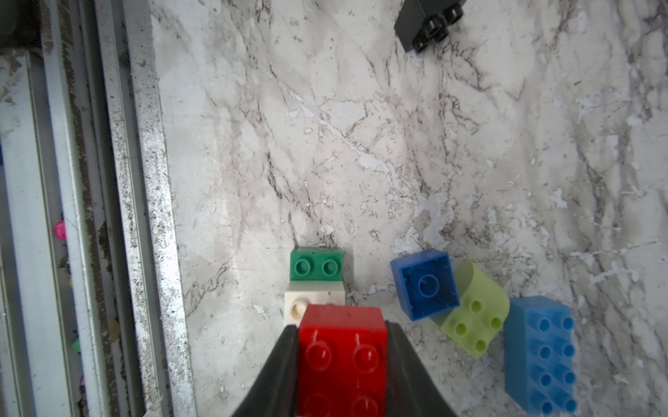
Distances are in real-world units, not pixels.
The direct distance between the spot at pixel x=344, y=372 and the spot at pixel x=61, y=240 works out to one hundred ninety-eight millimetres.
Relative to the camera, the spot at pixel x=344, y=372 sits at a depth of seventy-eight millimetres.
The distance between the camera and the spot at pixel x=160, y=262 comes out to one hundred seventy-one millimetres.
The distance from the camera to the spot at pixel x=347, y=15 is one hundred sixty-four millimetres.
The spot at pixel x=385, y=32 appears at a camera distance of one hundred sixty-six millimetres.
